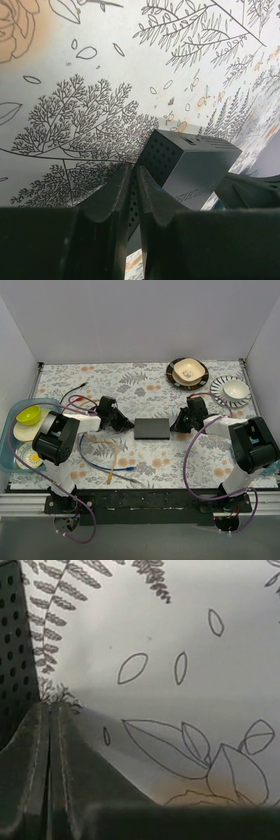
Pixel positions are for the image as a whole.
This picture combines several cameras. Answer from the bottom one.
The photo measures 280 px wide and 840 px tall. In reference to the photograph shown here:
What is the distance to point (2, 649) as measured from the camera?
0.134 m

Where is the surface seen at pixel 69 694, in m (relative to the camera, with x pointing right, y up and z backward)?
(-0.021, 0.002, -0.146)

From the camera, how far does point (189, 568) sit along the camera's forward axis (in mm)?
115

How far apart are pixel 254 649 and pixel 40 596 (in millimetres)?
58

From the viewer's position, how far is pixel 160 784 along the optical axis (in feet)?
0.480

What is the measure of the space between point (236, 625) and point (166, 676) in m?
0.023

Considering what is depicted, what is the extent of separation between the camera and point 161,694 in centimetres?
13.3

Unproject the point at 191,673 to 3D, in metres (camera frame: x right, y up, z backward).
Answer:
(0.012, 0.007, -0.127)

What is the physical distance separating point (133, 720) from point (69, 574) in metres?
0.043

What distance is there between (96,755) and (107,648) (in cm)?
3.9

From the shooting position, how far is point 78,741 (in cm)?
11.1

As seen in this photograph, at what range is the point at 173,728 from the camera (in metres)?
0.136

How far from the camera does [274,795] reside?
133mm

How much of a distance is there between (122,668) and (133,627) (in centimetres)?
1.3

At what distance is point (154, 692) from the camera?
13.4 centimetres

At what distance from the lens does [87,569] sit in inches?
4.95

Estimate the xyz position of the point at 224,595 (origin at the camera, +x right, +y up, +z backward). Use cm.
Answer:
(1.8, 2.3, -11.5)
